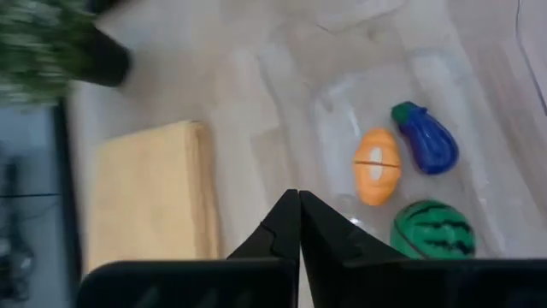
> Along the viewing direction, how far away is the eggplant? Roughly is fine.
22 cm
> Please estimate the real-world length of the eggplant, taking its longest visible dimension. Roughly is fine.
7 cm
